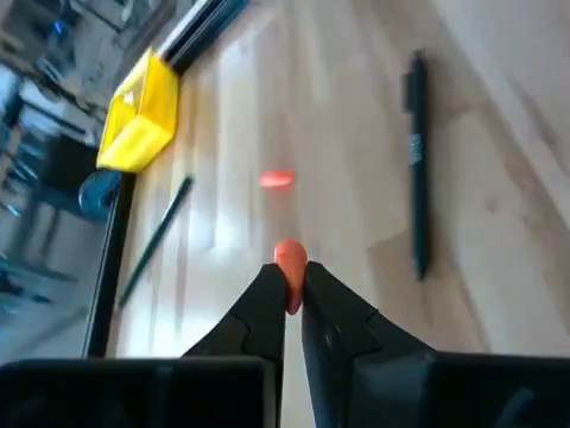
Is the distance from the camera to the spot at pixel (521, 35) smaller than the distance from the camera to the spot at pixel (297, 96)?
yep

Need the closer of the spot at pixel (82, 127) and the spot at pixel (368, 19) to the camera.
In the comparison between the spot at pixel (82, 127) and the spot at pixel (368, 19), the closer to the camera is the spot at pixel (368, 19).

I'm trying to tell which is farther from the camera, the spot at pixel (542, 76) or the spot at pixel (520, 283).
Between the spot at pixel (542, 76) and the spot at pixel (520, 283), the more distant from the lens is the spot at pixel (542, 76).

how far away is the spot at pixel (103, 276) from the camera in this shot
The spot at pixel (103, 276) sits 439 mm from the camera.

how far away is the spot at pixel (297, 96) from the spot at pixel (103, 276)
Taking depth into account, the spot at pixel (103, 276) and the spot at pixel (297, 96) are 304 mm apart.

Next, the distance between the spot at pixel (521, 35) and the spot at pixel (520, 283).
The straight-line distance between the spot at pixel (521, 35) and the spot at pixel (520, 283) is 128 mm.

How far is the spot at pixel (542, 76) away from the spot at pixel (82, 127)?
Straight-line distance, the spot at pixel (542, 76) to the spot at pixel (82, 127): 4344 mm.

